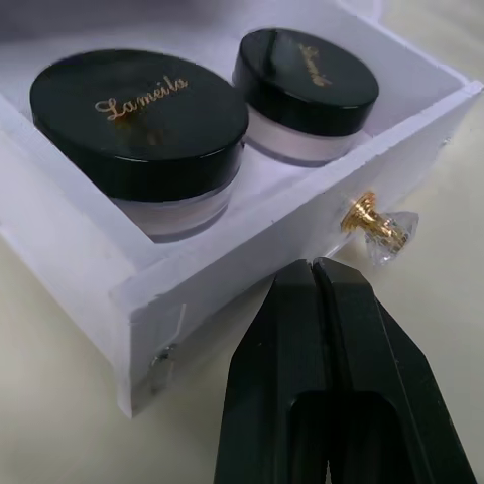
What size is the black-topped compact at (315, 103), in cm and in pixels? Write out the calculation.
Physical size ≈ 4.7 cm
Edges: (234, 74), (364, 121)
Apparent size = √((364 - 234)² + (121 - 74)²) = 138 px
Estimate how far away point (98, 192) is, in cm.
6.6
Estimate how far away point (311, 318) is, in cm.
6.8
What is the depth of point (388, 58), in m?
0.16
